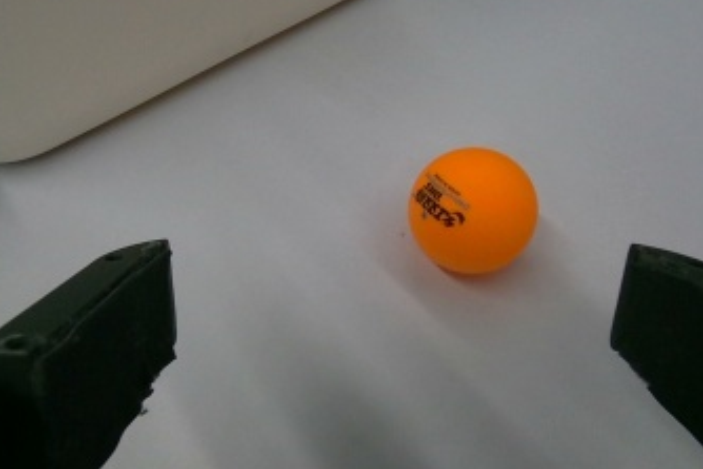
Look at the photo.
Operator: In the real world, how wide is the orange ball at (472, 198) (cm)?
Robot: 3.8 centimeters
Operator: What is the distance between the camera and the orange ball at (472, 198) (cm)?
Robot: 13.0 centimeters
